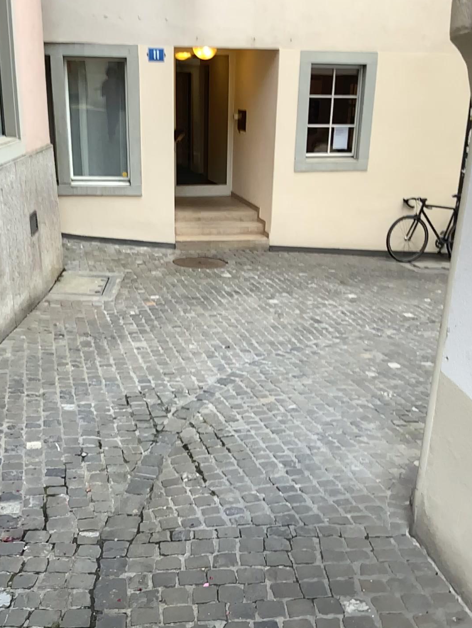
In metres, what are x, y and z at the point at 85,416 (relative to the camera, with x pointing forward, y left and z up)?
(4.18, 0.89, -0.61)

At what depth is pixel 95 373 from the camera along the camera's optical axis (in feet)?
16.1

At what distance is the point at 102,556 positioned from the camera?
2.75 m

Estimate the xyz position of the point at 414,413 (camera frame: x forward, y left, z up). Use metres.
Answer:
(4.48, -1.12, -0.62)

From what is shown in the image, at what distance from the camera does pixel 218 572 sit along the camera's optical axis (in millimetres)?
2655

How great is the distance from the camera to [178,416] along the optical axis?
4.25 m

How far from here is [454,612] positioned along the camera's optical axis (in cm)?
241

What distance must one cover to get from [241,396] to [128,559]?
197 centimetres

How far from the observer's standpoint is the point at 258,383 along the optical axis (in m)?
4.86

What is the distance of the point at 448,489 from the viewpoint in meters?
2.64

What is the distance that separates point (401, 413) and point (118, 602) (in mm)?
2510

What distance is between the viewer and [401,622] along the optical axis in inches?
92.8

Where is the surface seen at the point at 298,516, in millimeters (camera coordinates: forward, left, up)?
(3083, -273, -884)

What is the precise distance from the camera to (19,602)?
7.98 feet
